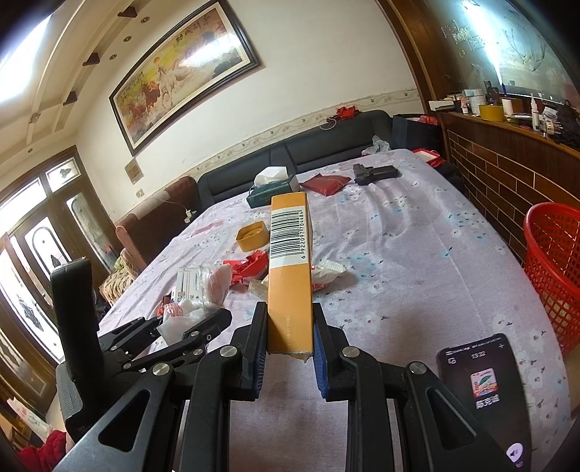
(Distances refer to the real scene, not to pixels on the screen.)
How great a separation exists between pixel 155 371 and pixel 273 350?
56 mm

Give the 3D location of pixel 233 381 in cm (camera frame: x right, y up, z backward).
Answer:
(-1.8, -4.6, -6.7)

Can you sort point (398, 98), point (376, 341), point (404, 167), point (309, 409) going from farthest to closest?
point (398, 98) → point (404, 167) → point (376, 341) → point (309, 409)

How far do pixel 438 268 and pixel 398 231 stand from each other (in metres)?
0.104

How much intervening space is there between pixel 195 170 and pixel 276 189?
74.46 inches

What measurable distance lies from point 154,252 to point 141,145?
1463 mm

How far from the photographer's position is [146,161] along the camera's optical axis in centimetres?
215.3

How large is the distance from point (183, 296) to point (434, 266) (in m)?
0.352

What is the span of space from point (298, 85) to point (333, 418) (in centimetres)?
196.5

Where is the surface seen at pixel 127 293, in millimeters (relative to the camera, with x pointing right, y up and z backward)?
(-490, -130, -548)

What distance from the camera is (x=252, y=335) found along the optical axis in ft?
0.292

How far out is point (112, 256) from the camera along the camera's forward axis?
9.084 feet

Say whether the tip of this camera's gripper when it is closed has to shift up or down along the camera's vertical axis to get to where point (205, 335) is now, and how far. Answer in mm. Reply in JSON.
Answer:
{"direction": "down", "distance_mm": 32}

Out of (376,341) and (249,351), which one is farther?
(376,341)

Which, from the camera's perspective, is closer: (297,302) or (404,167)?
(297,302)

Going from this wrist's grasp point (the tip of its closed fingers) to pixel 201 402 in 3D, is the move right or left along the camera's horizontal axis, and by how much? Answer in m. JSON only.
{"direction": "left", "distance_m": 0.026}

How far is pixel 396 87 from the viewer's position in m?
1.242

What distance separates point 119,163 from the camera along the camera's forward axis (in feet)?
7.313

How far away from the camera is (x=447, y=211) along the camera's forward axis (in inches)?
11.50

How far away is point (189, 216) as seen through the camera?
193.9 centimetres

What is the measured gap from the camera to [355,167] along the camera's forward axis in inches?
23.30

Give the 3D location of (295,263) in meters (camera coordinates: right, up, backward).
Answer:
(0.005, -0.007, -0.123)

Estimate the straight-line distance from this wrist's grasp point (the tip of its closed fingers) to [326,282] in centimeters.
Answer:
15.0

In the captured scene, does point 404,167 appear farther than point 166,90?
No

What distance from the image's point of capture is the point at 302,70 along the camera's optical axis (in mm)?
1353

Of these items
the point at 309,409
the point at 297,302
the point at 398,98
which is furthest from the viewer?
the point at 398,98

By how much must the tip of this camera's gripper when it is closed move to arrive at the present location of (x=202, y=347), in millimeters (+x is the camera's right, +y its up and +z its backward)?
(-64, -36, -19)
